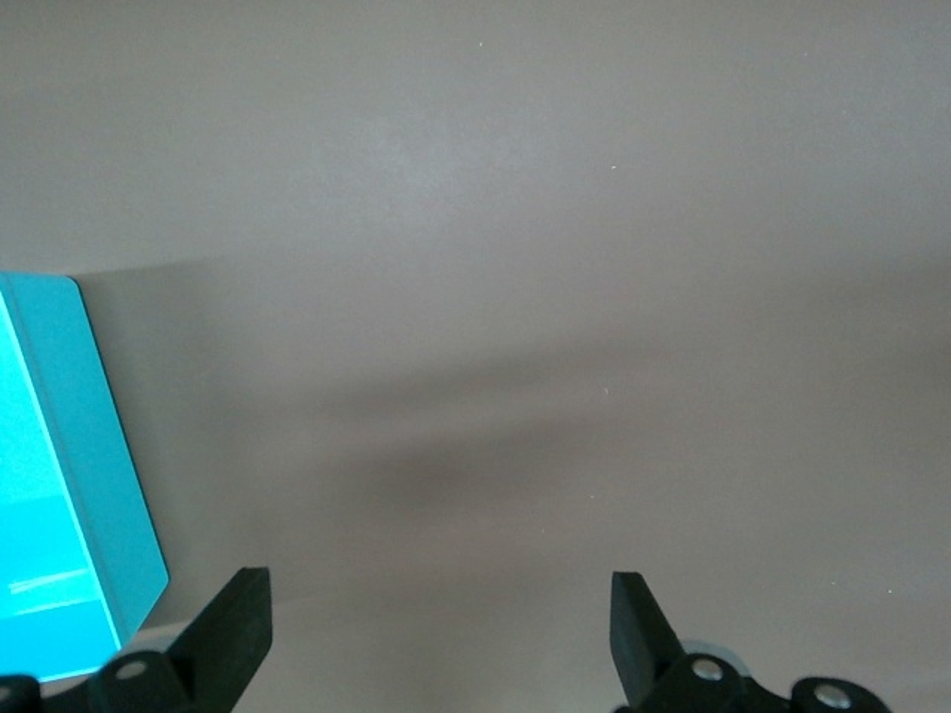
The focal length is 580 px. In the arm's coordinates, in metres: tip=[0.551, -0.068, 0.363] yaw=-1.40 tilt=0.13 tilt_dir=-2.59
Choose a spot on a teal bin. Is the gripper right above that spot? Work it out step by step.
Teal bin: at (83, 535)
Spot straight below the gripper: (448, 347)
Gap right in the image ≈ -0.280 m
Gap up in the image ≈ -0.117 m
Image right, in the arm's axes = (cos(yaw), sin(yaw)) = (cos(-1.40), sin(-1.40)) = (0.170, -0.985)
Image up, in the arm's axes = (-sin(yaw), cos(yaw)) = (0.985, 0.170)
Move = gap right × image right + gap up × image up = -0.280 × (0.170, -0.985) + (-0.117) × (0.985, 0.170) = (-0.163, 0.256) m
Target = tip + move = (0.551, -0.068) + (-0.163, 0.256) = (0.388, 0.188) m
Length of the move = √((-0.163)² + 0.256²) = 0.303 m
Lined up (within 0.02 m)? 0.303 ≥ 0.02, so no
